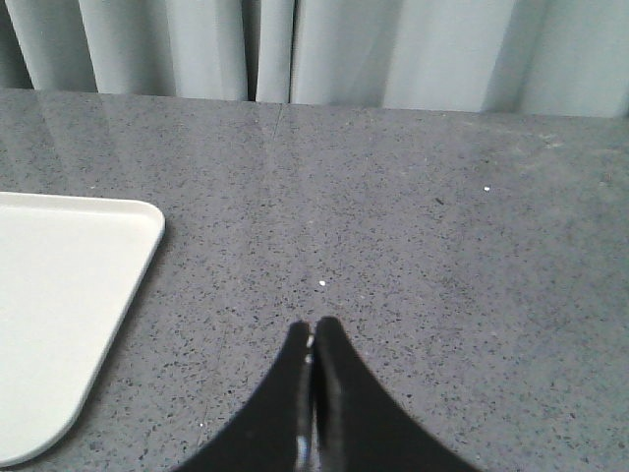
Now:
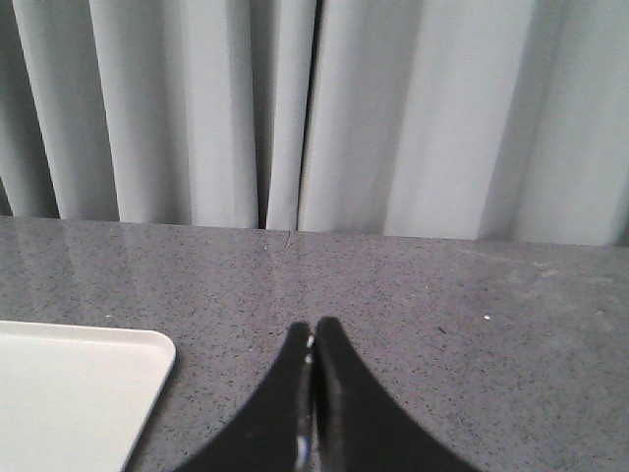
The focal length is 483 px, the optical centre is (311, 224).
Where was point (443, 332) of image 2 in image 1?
[441, 203]
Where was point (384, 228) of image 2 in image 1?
[384, 100]
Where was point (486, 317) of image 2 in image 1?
[486, 188]
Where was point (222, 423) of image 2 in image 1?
[217, 289]
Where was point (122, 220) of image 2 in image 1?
[101, 91]
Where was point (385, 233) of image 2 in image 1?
[384, 105]
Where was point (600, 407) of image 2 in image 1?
[596, 272]
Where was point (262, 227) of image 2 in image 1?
[252, 99]
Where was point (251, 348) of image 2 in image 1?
[243, 219]
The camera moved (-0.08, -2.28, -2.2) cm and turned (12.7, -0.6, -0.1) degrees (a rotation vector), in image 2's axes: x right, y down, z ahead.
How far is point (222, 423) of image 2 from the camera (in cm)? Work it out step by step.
In image 1: (217, 289)
Lens distortion: small
Corrected for the turn = (217, 289) rotated by (-12.7, 0.6, 0.1) degrees = (217, 403)
Parallax in y = 403 - 423 = -20 px
Pixels from centre = 403 - 224 = 179 px
Depth = (focal length * move down - pixels from centre * move ahead) / parallax = (483 * (-2.28) - 179 * (-2.2)) / (-20) = (-1101.24 - (-393.8)) / (-20) = -707.44 / (-20) = 35.4 cm
